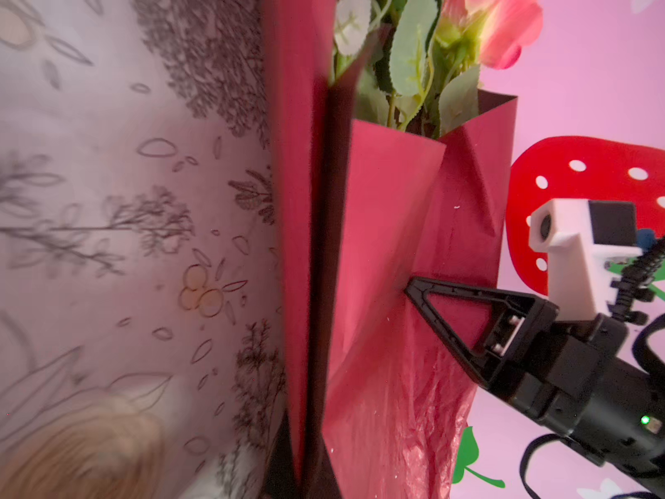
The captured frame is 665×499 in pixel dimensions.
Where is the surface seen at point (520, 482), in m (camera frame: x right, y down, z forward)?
(0.270, 0.316, 0.426)

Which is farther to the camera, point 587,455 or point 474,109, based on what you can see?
point 474,109

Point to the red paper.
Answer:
(387, 259)

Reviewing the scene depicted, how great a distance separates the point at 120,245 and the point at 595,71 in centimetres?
45.9

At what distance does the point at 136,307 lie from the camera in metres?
0.066

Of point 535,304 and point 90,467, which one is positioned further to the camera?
point 535,304

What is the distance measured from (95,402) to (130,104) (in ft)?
0.224

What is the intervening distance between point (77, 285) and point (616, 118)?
465 mm

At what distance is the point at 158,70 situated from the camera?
7.3 cm

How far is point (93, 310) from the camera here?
2.27 inches

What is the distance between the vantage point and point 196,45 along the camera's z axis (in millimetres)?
83

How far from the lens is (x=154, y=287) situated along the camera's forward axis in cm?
7.0

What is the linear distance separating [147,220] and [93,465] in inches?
2.22

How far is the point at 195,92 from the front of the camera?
8.3cm

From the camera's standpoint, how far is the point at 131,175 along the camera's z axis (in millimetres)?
66

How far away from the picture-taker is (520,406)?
16.0 cm

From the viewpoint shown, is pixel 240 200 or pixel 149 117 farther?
pixel 240 200

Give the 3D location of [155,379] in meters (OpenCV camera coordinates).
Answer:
(-0.049, 0.034, 0.070)
